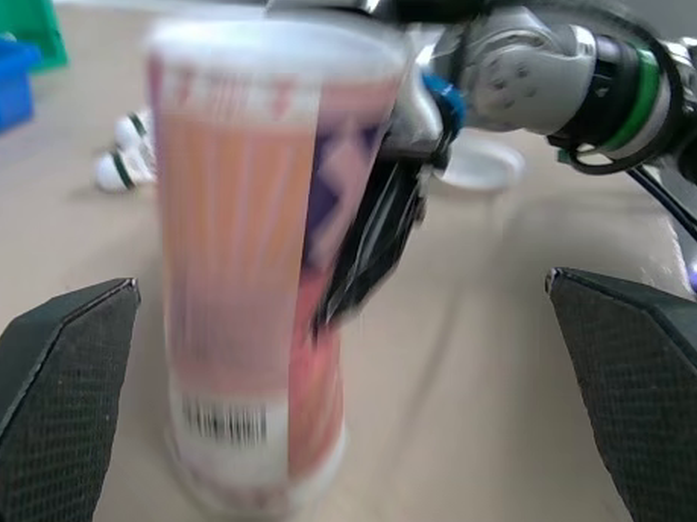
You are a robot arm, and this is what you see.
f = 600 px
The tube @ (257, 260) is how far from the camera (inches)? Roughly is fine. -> Somewhere near 6 in.
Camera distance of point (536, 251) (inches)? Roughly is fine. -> It's about 14 in away.
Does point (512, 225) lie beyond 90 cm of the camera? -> No
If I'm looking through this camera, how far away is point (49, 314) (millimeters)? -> 77 mm, roughly.
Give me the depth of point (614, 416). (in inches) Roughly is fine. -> Maybe 3 in.
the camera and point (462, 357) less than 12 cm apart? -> No
